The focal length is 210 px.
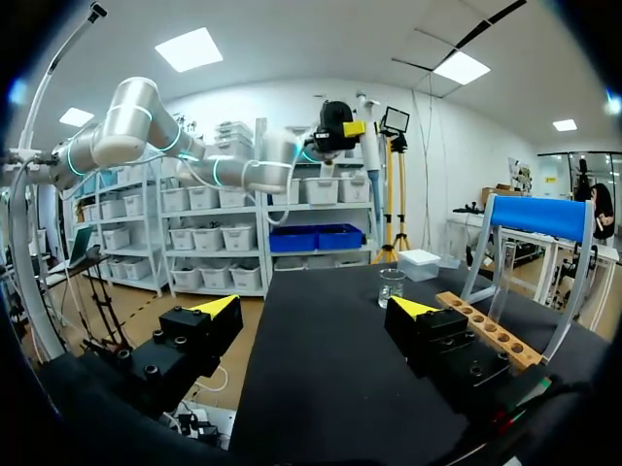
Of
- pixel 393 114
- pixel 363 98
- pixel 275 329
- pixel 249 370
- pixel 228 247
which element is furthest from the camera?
pixel 228 247

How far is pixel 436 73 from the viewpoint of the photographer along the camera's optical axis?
5.502 ft

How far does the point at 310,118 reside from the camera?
7.339 feet

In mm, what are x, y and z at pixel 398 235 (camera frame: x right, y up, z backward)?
(881, -93, -2031)

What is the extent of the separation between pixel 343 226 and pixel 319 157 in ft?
5.975

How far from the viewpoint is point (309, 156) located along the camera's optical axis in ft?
1.756

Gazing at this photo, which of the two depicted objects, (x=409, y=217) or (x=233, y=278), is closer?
(x=233, y=278)

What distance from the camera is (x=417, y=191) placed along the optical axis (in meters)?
2.433

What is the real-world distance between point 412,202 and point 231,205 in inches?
84.63

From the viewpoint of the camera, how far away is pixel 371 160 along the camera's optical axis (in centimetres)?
31.9

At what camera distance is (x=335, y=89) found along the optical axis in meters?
2.205

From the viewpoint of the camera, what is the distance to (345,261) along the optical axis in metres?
2.293

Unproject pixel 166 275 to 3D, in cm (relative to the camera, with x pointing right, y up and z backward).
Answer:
(-188.1, -61.8, -205.3)

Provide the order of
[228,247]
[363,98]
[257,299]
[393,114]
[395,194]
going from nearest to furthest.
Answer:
[363,98]
[393,114]
[228,247]
[257,299]
[395,194]

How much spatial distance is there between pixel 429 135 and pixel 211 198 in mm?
2854

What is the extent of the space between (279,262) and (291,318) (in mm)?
1734

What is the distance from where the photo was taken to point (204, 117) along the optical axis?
6.975 ft

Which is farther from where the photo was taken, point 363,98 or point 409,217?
point 409,217

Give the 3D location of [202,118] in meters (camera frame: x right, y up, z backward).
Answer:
(-1.472, 1.412, -2.125)

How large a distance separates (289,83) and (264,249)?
2.062 metres

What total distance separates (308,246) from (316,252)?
9.8 cm

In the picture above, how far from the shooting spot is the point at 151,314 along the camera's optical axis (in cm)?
142.3

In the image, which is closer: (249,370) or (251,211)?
(249,370)
